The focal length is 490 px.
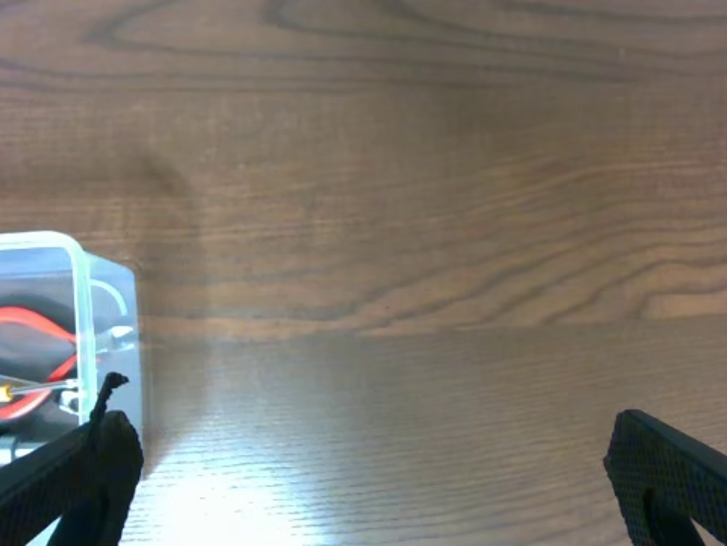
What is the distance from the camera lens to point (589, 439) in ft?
1.209

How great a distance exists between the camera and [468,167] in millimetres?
385

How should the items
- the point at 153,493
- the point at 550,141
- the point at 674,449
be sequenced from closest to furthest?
the point at 674,449
the point at 153,493
the point at 550,141

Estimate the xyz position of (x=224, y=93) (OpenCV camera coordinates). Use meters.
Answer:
(-0.109, -0.141, 0.385)

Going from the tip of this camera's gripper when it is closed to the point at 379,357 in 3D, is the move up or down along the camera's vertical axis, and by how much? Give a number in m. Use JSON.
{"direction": "down", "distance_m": 0.029}

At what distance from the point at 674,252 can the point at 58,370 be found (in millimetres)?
475

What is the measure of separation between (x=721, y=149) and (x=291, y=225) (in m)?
0.353

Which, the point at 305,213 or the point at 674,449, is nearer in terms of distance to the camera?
the point at 674,449

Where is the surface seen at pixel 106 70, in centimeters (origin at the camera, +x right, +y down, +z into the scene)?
(-20.1, -15.9, 38.4)

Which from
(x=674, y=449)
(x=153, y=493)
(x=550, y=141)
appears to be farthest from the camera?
(x=550, y=141)

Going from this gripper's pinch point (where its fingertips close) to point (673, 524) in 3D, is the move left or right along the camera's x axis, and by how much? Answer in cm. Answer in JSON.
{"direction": "right", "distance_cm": 4.9}

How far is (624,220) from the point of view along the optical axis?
0.384 m

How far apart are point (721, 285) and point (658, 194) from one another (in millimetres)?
87

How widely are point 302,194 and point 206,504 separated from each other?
239 mm

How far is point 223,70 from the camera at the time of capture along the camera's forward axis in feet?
1.270

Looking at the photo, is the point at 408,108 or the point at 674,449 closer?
the point at 674,449

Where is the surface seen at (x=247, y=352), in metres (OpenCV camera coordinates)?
(-0.086, 0.059, 0.368)

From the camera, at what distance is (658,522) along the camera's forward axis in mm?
81

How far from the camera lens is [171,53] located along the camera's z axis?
1.270 ft

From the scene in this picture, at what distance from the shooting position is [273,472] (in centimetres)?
36.1

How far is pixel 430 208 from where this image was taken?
381 mm

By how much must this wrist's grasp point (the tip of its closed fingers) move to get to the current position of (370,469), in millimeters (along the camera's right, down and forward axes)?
(4, 110, 267)

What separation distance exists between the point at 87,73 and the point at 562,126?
378 mm

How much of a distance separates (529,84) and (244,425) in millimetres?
346

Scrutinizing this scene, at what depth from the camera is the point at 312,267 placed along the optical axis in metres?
0.375

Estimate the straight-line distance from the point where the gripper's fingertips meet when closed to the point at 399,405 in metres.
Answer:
0.281
